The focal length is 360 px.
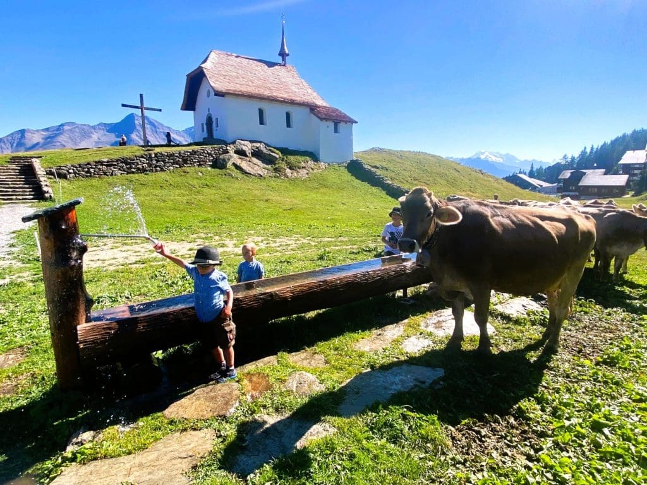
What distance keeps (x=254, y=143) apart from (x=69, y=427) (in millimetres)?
33028

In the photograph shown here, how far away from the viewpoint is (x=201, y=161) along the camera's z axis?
2891 cm

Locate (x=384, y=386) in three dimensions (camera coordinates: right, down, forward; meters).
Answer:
(0.80, 1.90, 4.69)

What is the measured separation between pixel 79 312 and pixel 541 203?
13.8 metres

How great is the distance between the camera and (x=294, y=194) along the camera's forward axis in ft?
91.2

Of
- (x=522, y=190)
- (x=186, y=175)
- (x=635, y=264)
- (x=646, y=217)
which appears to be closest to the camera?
(x=646, y=217)

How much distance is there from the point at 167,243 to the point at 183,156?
55.5 feet

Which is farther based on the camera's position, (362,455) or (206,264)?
(206,264)

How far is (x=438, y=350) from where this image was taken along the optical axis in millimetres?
5727

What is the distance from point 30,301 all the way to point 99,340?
15.3 ft

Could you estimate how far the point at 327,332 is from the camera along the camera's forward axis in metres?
6.32

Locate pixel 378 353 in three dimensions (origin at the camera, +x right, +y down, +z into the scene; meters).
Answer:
(0.87, 1.75, 5.63)

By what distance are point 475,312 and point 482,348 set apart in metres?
0.60

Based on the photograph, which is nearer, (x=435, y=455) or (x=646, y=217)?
(x=435, y=455)

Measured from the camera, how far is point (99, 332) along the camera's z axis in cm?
417

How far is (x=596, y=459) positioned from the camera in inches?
136

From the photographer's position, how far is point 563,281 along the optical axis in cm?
587

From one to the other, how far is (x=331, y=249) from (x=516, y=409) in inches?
344

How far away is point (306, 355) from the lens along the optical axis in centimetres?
555

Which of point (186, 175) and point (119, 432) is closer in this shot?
point (119, 432)

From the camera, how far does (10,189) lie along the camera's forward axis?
2047cm

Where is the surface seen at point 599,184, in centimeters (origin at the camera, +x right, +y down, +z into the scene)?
(5469, -1156, 7044)

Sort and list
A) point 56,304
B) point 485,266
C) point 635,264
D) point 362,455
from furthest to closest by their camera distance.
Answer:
point 635,264, point 485,266, point 56,304, point 362,455
